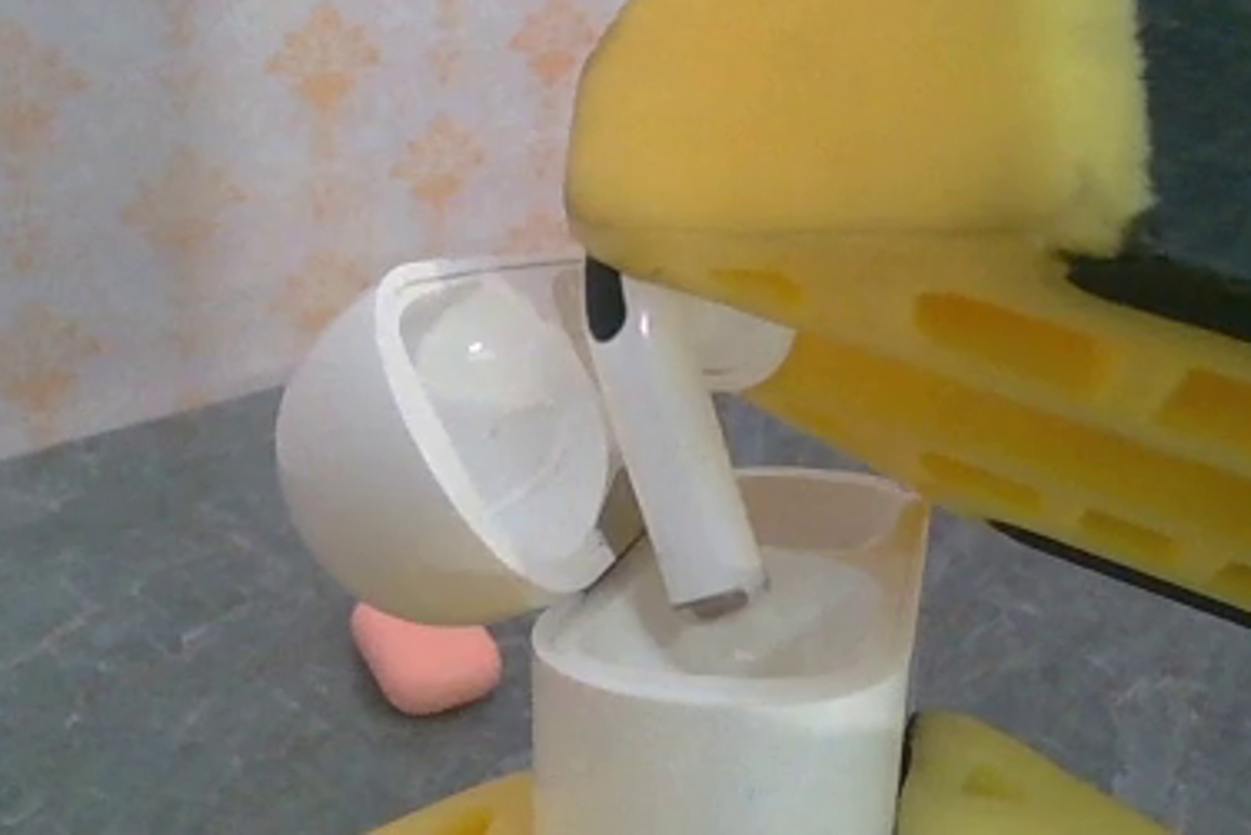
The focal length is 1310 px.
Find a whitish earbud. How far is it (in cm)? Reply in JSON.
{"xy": [663, 434], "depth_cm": 7.5}
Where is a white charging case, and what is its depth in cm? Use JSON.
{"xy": [703, 813], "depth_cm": 6.4}
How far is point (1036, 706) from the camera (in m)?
0.53
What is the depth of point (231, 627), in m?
0.50
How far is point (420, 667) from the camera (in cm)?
46.8
